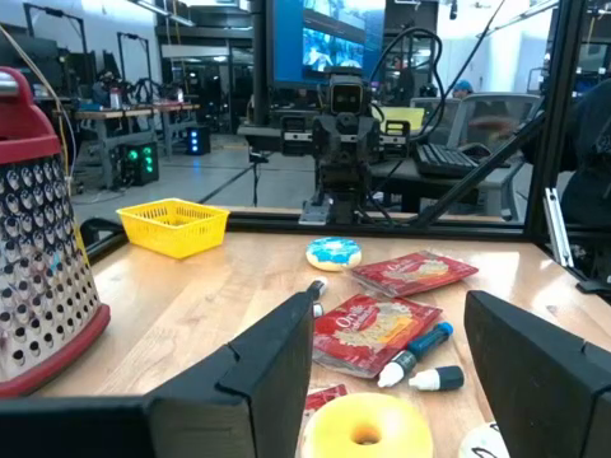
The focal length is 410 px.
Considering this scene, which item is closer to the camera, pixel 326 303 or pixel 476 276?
pixel 326 303

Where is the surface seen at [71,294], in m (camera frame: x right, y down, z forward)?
(-0.210, 0.060, 0.395)

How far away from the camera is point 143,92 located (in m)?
4.784

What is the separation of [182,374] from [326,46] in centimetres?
118.9

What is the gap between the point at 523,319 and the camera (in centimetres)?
8.0

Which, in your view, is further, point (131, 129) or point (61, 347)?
point (131, 129)

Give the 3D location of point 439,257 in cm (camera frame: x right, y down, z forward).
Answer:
(20.5, 4.4, 61.2)

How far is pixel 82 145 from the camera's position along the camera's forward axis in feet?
14.688

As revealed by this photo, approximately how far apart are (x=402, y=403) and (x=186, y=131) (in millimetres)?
5427

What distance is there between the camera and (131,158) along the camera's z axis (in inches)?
182.18

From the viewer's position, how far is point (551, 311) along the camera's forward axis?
1.567 ft

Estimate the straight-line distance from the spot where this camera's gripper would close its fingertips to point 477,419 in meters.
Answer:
0.269

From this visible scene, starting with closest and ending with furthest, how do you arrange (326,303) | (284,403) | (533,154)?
1. (284,403)
2. (326,303)
3. (533,154)

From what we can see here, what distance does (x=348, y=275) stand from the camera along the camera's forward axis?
1.903 ft

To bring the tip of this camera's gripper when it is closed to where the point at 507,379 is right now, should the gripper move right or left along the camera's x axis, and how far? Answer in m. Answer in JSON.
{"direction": "right", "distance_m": 0.019}

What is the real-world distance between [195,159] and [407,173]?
4.744m

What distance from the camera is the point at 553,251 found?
647 mm

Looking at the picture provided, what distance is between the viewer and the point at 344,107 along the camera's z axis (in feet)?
1.958

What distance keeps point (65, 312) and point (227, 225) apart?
40.6 cm

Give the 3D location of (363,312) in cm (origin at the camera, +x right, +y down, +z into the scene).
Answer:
(6.6, 9.4, 46.2)

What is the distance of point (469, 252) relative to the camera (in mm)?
671

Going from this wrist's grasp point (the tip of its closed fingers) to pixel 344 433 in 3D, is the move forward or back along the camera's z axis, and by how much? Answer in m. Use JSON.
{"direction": "forward", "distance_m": 0.148}

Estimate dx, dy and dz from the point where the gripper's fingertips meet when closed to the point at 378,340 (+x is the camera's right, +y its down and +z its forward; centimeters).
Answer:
(5.1, 9.1, 29.7)

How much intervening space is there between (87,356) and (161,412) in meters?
0.431

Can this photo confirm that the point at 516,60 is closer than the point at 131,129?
Yes

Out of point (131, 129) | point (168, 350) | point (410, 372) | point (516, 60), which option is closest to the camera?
point (410, 372)

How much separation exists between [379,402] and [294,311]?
21.7cm
